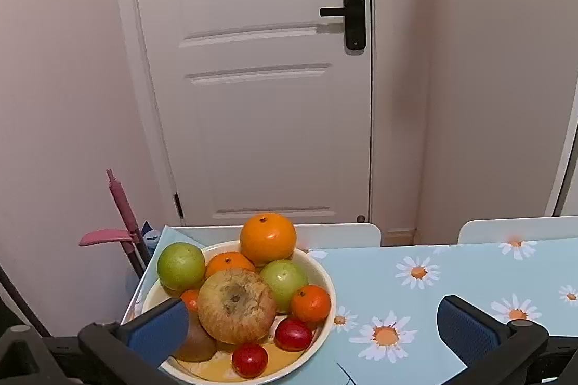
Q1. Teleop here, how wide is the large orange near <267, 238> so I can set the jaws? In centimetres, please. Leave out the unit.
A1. 6.1

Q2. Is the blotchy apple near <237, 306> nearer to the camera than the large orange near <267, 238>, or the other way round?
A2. blotchy apple

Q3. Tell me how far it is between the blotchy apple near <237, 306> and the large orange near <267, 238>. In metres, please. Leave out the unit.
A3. 0.094

